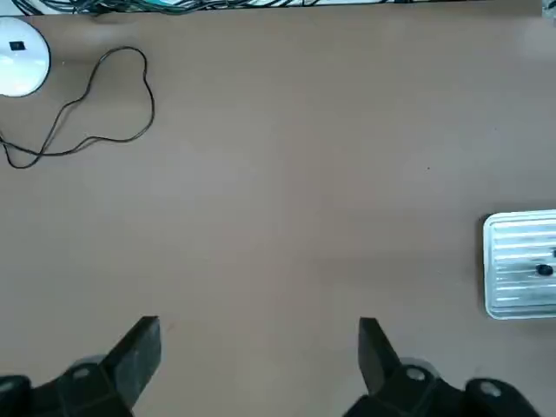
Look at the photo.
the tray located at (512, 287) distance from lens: 63 centimeters
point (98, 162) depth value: 64 centimeters
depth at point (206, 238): 65 centimeters
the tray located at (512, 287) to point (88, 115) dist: 87 centimeters
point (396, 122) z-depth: 62 centimeters
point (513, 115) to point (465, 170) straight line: 13 centimeters
